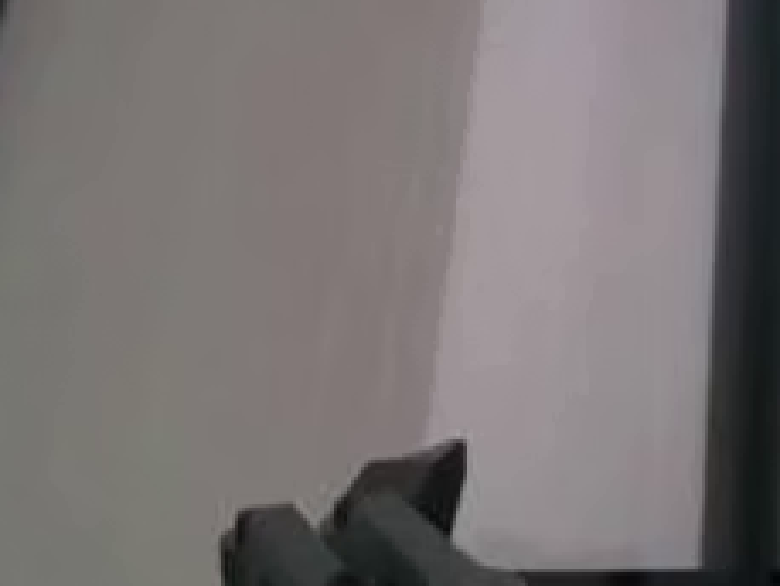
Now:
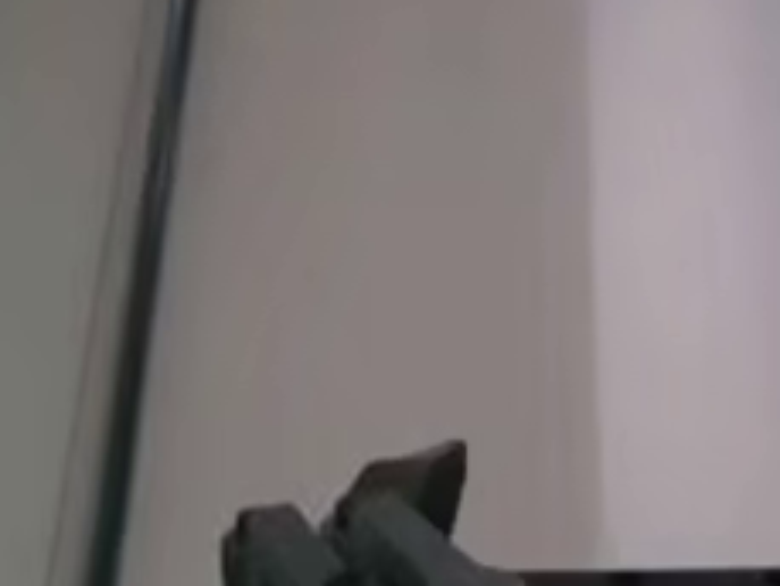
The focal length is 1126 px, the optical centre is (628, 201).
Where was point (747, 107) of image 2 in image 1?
[608, 20]
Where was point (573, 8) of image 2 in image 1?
out of view
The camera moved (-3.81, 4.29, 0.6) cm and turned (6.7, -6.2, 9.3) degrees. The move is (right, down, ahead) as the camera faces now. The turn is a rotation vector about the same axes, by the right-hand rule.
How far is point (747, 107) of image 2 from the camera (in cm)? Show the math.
Match in image 1: (608, 20)
Lens distortion: small
Without the rotation = (608, 20) rotated by (-6.7, 6.2, -9.3) degrees = (711, 148)
Disparity in y = 148 − 107 = 41 px
Pixels from centre = 148 − 201 = -53 px
Depth = (focal length × move down − pixels from centre × move ahead) / disparity = (1126 × 4.29 − (-53) × 0.6) / 41 = (4830.54 − (-31.8)) / 41 = 4862.34 / 41 = 118.6 cm
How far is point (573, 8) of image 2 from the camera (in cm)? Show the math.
Match in image 1: out of view, so can't triangulate
Estimated depth ≈ 137.3 cm
